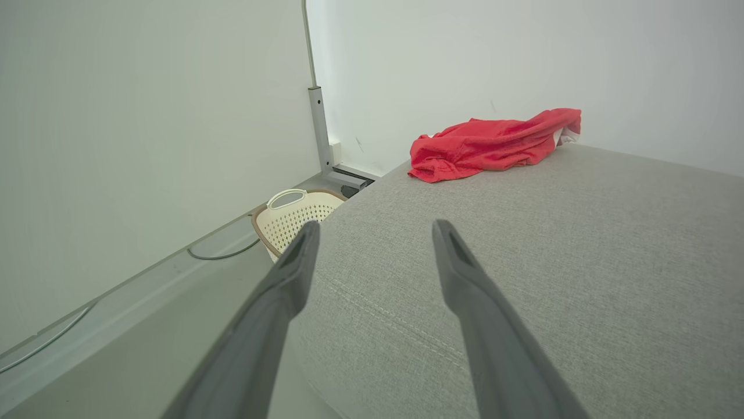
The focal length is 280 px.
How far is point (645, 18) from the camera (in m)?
0.47
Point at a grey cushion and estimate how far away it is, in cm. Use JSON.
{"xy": [603, 230], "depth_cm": 27.3}
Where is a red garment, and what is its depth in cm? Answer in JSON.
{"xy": [479, 146], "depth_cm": 39.9}
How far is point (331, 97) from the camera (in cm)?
97.9
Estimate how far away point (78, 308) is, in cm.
56.9
